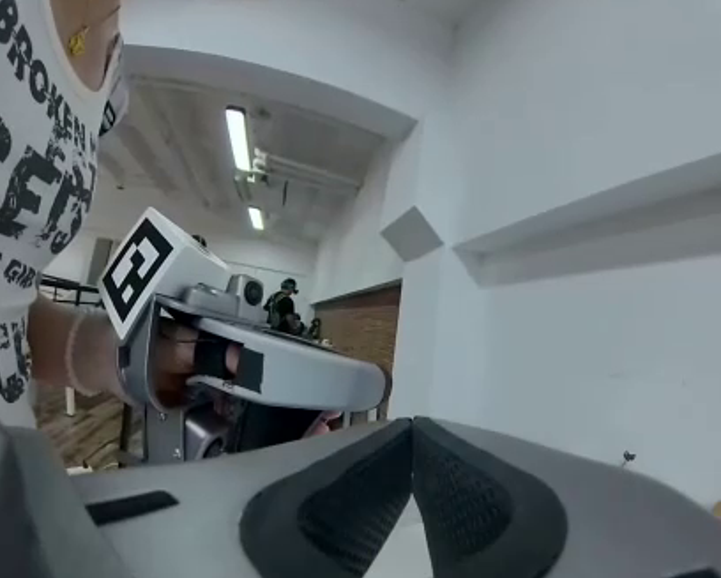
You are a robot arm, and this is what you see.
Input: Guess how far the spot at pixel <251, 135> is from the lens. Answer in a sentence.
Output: From the lens, the spot at pixel <251, 135> is about 2.94 metres away.
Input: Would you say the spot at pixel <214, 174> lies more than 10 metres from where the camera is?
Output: Nope.
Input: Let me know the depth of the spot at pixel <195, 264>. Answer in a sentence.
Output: The spot at pixel <195, 264> lies at roughly 0.15 metres from the camera.
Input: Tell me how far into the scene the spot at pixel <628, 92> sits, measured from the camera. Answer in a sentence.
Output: The z-distance from the camera to the spot at pixel <628, 92> is 0.37 metres.
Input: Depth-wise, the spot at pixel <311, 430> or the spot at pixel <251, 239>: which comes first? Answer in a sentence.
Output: Out of the spot at pixel <311, 430> and the spot at pixel <251, 239>, closest to the camera is the spot at pixel <311, 430>.
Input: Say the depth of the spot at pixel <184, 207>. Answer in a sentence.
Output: Relative to the camera, the spot at pixel <184, 207> sits at a depth of 6.34 metres.
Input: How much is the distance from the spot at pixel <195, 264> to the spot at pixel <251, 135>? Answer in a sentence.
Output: As the crow flies, the spot at pixel <195, 264> to the spot at pixel <251, 135> is 3.56 metres.
